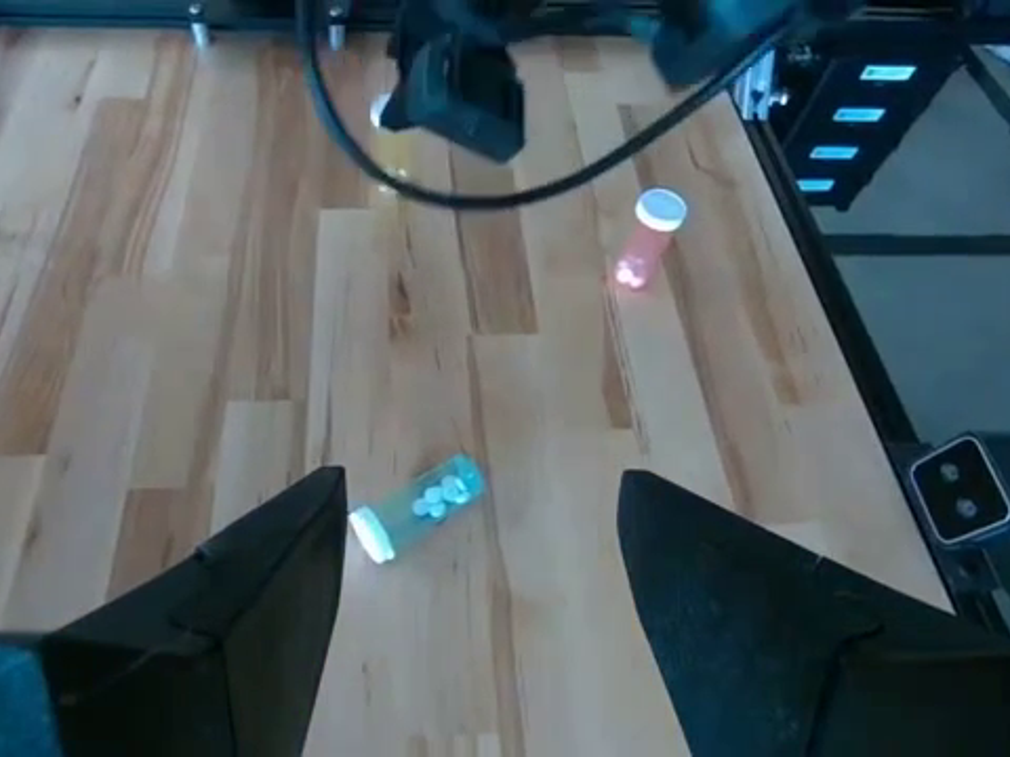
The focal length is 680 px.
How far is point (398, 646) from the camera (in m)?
0.311
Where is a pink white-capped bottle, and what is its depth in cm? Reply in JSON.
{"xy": [661, 209], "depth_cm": 37.7}
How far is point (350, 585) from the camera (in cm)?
32.3
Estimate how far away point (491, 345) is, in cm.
39.7
